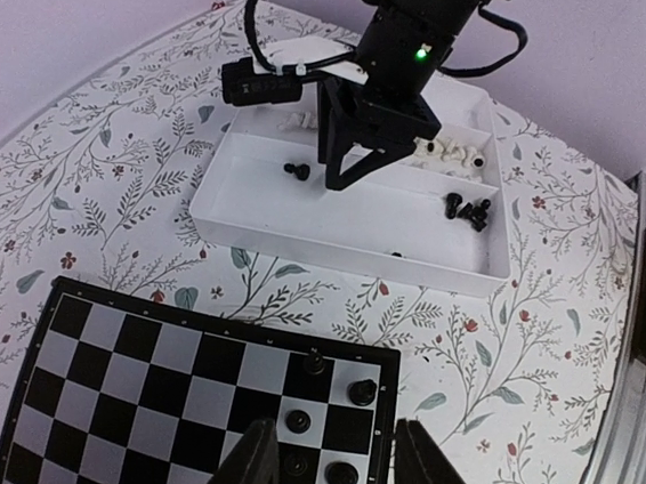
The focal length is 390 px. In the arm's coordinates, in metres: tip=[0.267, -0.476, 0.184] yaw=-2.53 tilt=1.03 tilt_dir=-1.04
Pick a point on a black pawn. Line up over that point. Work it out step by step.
Black pawn: at (342, 476)
Where the gripper would land: (307, 454)
Error right in the image ≈ 0.023 m
Error up in the image ≈ -0.015 m
Image right, in the arm's axes = (cos(yaw), sin(yaw)) = (cos(-2.53), sin(-2.53)) = (-0.819, -0.574)
Image up, in the arm's axes = (-sin(yaw), cos(yaw)) = (0.574, -0.819)
Move = error right * image right + error up * image up = 0.023 * (-0.819, -0.574) + (-0.015) * (0.574, -0.819) = (-0.027, -0.001) m
New position = tip + move = (0.267, -0.476) + (-0.027, -0.001) = (0.240, -0.477) m
Length of the move = sqrt((-0.027)^2 + (-0.001)^2) = 0.027 m
Lined up to begin with (within 0.02 m)? 0.027 >= 0.02, so no
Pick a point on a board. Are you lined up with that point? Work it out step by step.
Board: at (137, 394)
Where the gripper would land: (307, 454)
Error right in the image ≈ -0.119 m
Error up in the image ≈ 0.029 m
Image right, in the arm's axes = (cos(yaw), sin(yaw)) = (cos(-2.53), sin(-2.53)) = (-0.819, -0.574)
Image up, in the arm's axes = (-sin(yaw), cos(yaw)) = (0.574, -0.819)
Move = error right * image right + error up * image up = -0.119 * (-0.819, -0.574) + 0.029 * (0.574, -0.819) = (0.114, 0.045) m
New position = tip + move = (0.267, -0.476) + (0.114, 0.045) = (0.381, -0.431) m
Length of the move = sqrt(0.114^2 + 0.045^2) = 0.123 m
Lined up (within 0.02 m)? 0.123 >= 0.02, so no
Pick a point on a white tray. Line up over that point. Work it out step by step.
White tray: at (251, 206)
Where the gripper would land: (307, 454)
Error right in the image ≈ -0.056 m
Error up in the image ≈ 0.204 m
Image right, in the arm's axes = (cos(yaw), sin(yaw)) = (cos(-2.53), sin(-2.53)) = (-0.819, -0.574)
Image up, in the arm's axes = (-sin(yaw), cos(yaw)) = (0.574, -0.819)
Move = error right * image right + error up * image up = -0.056 * (-0.819, -0.574) + 0.204 * (0.574, -0.819) = (0.163, -0.135) m
New position = tip + move = (0.267, -0.476) + (0.163, -0.135) = (0.430, -0.611) m
Length of the move = sqrt(0.163^2 + (-0.135)^2) = 0.212 m
Lined up to begin with (within 0.02 m)? 0.212 >= 0.02, so no
